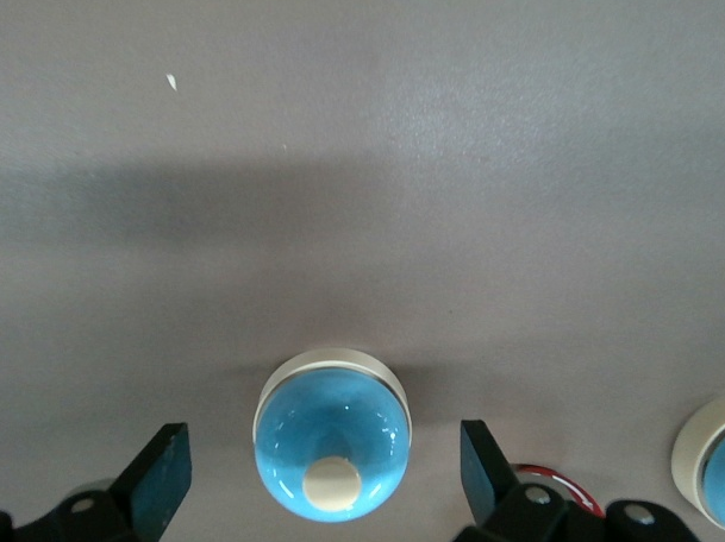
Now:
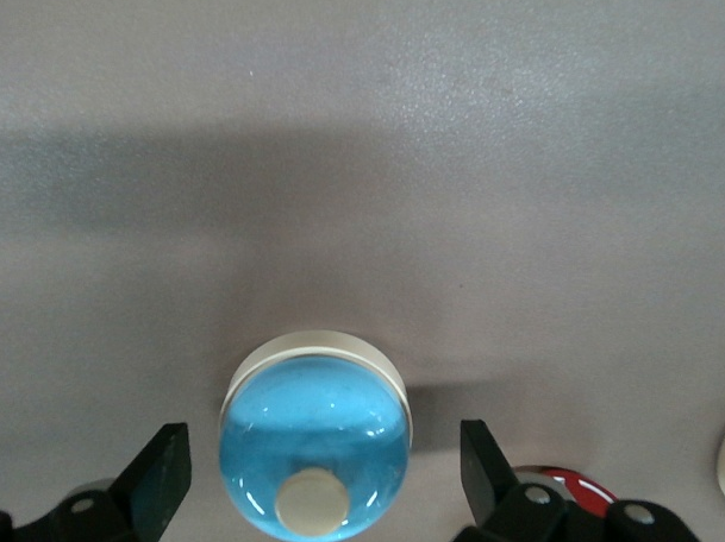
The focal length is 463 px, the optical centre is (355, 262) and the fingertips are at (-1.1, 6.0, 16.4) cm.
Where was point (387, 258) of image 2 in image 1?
[390, 289]
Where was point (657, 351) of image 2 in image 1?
[616, 365]
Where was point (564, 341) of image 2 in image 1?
[537, 357]
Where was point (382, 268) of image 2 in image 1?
[387, 297]
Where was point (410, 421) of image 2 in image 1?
[409, 423]
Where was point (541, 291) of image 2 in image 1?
[516, 316]
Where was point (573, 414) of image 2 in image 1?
[546, 419]
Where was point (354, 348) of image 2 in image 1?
[364, 363]
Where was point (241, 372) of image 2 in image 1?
[272, 381]
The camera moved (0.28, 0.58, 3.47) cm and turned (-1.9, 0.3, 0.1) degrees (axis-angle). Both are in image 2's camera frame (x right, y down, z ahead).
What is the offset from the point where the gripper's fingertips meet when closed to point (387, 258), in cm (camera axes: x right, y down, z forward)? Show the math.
Match in image 1: (390, 289)
Lens distortion: small
Without the rotation = (390, 289) rotated by (1.9, -0.3, -0.1) degrees = (388, 274)
Disparity in y = 274 - 258 = 16 px
Pixels from centre = 274 - 262 = 12 px
Depth = (focal length * move down - pixels from centre * move ahead) / disparity = (463 * 0.58 - 12 * 3.47) / 16 = (268.54 - 41.64) / 16 = 226.9 / 16 = 14.2 cm
Right of the camera = (x - centre x) * depth / focal length = (387 - 355) * 14.2 / 463 = 1.0 cm
Down from the camera = (y - centre y) * depth / focal length = (258 - 262) * 14.2 / 463 = -0.1 cm
From the fingertips = (right, down, depth) - fingertips = (1.0, -0.1, 14.2) - (-1.1, 6.0, 16.4) = (2.1, -6.1, -2.2) cm
Between the fingers? no
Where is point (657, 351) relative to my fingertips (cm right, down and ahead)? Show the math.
Match in image 1: (616, 365)
Lens distortion: small
Without the rotation = (616, 365) rotated by (1.9, -0.3, -0.1) degrees = (611, 348)
Disparity in x = 611 - 657 = -46 px
Pixels from centre = 611 - 355 = 256 px
Depth = (focal length * move right - pixels from centre * move ahead) / disparity = (463 * 0.28 - 256 * 3.47) / (-46) = (129.64 - 888.32) / (-46) = -758.68 / (-46) = 16.5 cm
Right of the camera = (x - centre x) * depth / focal length = (657 - 355) * 16.5 / 463 = 10.8 cm
Down from the camera = (y - centre y) * depth / focal length = (351 - 262) * 16.5 / 463 = 3.2 cm
From the fingertips = (right, down, depth) - fingertips = (10.8, 3.2, 16.5) - (-1.1, 6.0, 16.4) = (11.9, -2.8, 0.1) cm
Between the fingers? no
